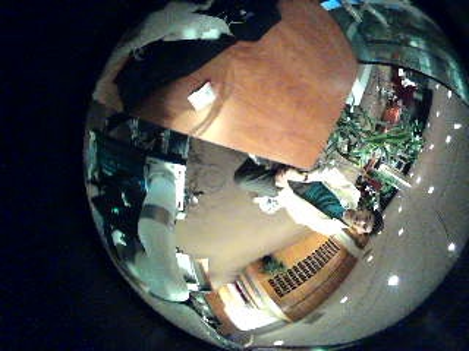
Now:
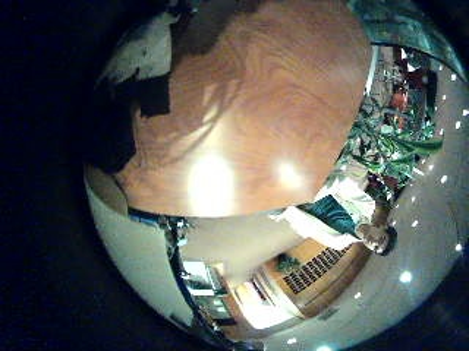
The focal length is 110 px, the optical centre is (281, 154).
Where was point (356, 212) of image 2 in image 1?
[344, 199]
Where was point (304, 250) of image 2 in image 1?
[289, 254]
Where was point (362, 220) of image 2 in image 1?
[349, 206]
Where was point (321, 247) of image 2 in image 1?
[307, 251]
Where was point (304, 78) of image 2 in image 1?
[313, 83]
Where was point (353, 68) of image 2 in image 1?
[341, 80]
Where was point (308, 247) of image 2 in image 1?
[294, 251]
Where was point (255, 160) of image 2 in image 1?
[285, 119]
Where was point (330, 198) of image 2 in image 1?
[320, 185]
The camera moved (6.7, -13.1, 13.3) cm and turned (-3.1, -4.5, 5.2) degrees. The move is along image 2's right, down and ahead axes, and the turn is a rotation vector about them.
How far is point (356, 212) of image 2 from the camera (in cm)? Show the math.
Same point in image 1: (344, 199)
Lens distortion: too large to triangulate
Depth ~ 57.0 cm
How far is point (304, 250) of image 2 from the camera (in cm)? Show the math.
Same point in image 1: (289, 254)
Lens distortion: too large to triangulate
Depth ~ 351.5 cm
